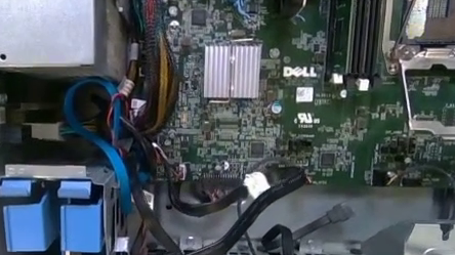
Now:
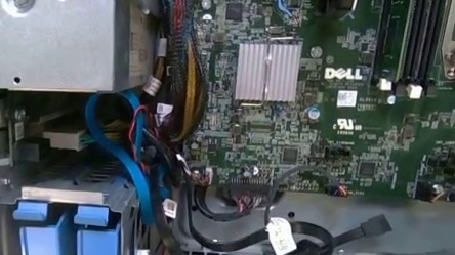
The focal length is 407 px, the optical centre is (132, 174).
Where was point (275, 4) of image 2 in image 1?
[235, 10]
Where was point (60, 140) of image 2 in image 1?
[41, 130]
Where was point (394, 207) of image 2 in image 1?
[354, 195]
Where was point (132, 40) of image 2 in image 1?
[109, 30]
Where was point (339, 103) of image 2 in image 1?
[298, 99]
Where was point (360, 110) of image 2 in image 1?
[317, 104]
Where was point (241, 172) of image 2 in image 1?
[212, 167]
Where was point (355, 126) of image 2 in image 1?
[313, 119]
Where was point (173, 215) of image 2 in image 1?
[151, 206]
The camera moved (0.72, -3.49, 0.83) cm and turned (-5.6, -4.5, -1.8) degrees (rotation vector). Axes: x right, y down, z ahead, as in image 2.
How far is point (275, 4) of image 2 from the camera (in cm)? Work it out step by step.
In image 1: (235, 10)
Lens distortion: small
With the camera's turn undone = (235, 10) rotated by (5.6, 4.5, 1.8) degrees = (282, -39)
Parallax in y = -39 - 4 = -43 px
Pixels from centre = -39 - 174 = -213 px
Depth = (focal length * move down - pixels from centre * move ahead) / parallax = (407 * (-3.49) - (-213) * 0.83) / (-43) = (-1420.43 - (-176.79)) / (-43) = -1243.64 / (-43) = 28.9 cm
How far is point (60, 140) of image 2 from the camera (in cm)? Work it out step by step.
In image 1: (41, 130)
Lens distortion: small
With the camera's turn undone = (41, 130) rotated by (5.6, 4.5, 1.8) degrees = (75, 88)
Parallax in y = 88 - 140 = -52 px
Pixels from centre = 88 - 174 = -86 px
Depth = (focal length * move down - pixels from centre * move ahead) / parallax = (407 * (-3.49) - (-86) * 0.83) / (-52) = (-1420.43 - (-71.38)) / (-52) = -1349.05 / (-52) = 25.9 cm
